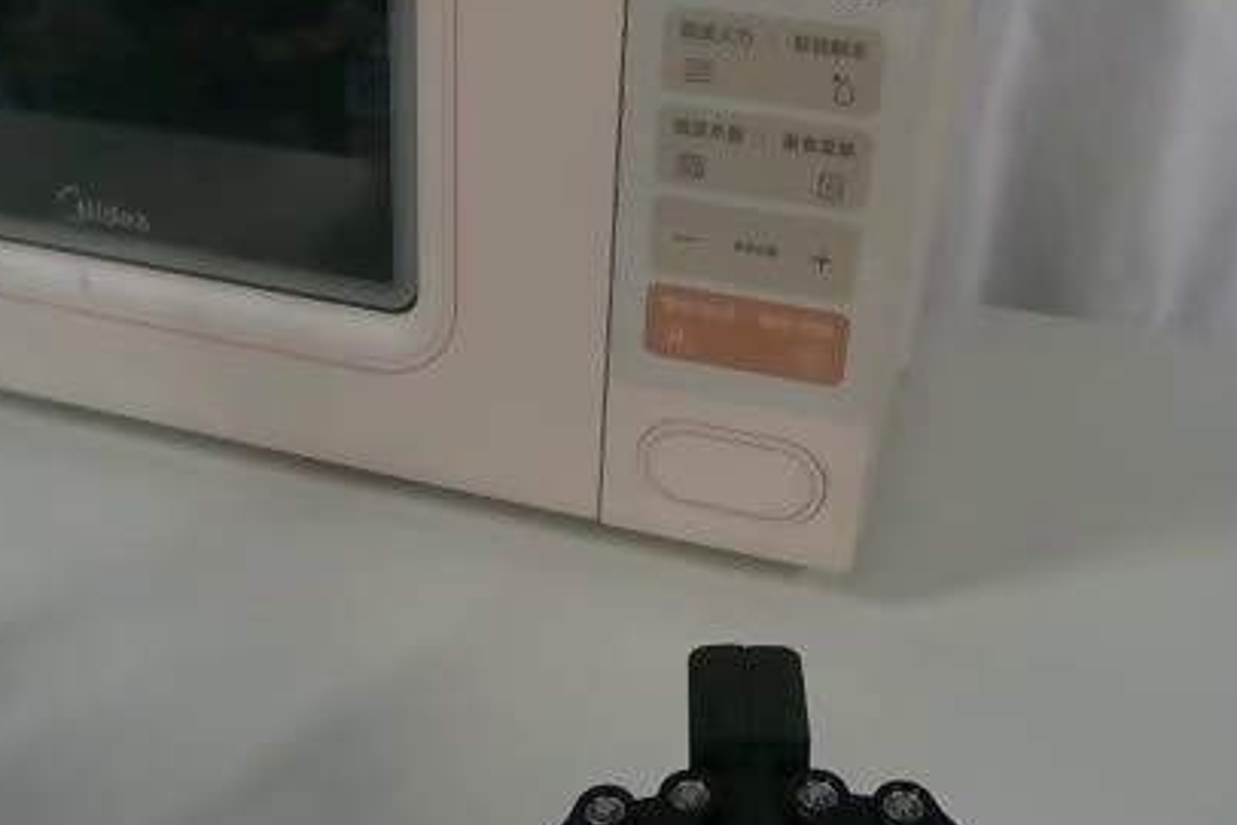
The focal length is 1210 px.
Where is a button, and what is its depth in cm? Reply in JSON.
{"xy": [729, 470], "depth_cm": 36.0}
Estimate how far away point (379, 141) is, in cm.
35.7
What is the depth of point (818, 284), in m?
0.332
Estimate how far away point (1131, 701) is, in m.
0.345
